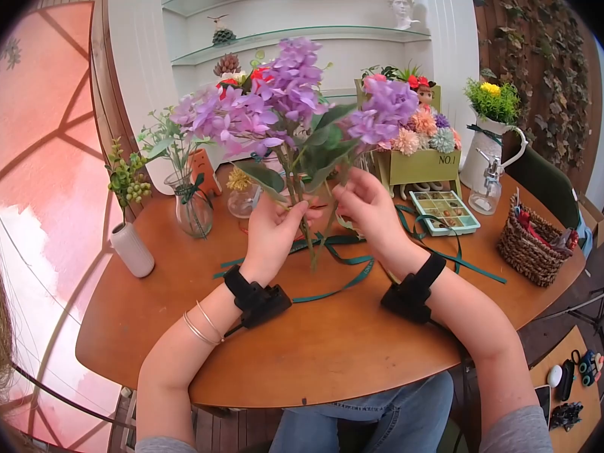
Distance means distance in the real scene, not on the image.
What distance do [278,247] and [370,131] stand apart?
16.5 centimetres

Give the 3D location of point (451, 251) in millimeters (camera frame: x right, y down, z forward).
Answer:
(275, 43, 359)

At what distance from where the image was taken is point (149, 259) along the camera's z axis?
382 millimetres

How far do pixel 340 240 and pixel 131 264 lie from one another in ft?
1.305

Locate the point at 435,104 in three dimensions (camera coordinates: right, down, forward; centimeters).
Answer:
(32.9, -30.4, 44.4)

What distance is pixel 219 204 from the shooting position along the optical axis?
0.590 metres

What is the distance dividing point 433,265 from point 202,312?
10.17 inches

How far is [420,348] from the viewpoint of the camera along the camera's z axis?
0.239 m

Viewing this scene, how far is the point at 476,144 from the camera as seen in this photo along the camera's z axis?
0.449 m

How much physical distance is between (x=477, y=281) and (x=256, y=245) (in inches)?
13.81

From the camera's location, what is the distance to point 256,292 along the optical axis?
241mm

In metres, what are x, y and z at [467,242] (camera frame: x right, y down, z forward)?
(0.324, 0.029, 0.369)

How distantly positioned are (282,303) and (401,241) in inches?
6.71

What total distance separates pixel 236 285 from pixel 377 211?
175mm

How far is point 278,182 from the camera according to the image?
263 mm

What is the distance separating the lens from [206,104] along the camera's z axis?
18.6 cm

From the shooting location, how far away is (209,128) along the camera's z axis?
198mm

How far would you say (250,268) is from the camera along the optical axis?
0.243 metres
